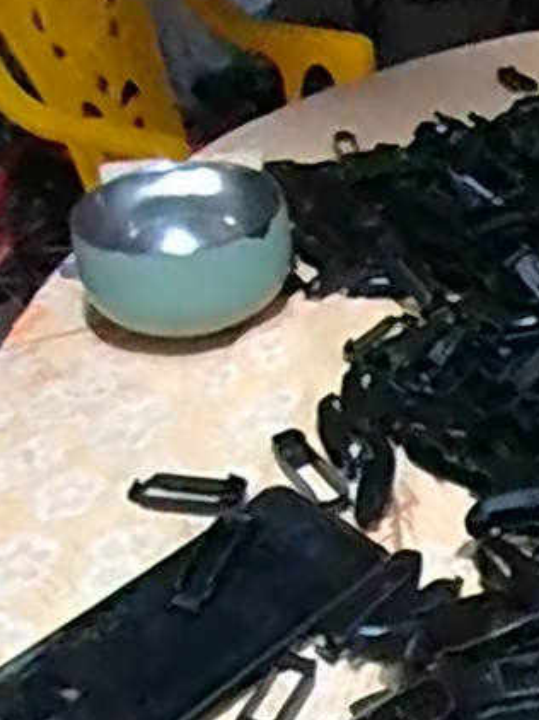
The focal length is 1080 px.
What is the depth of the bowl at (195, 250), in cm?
63.7
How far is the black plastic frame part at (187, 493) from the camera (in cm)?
51.3
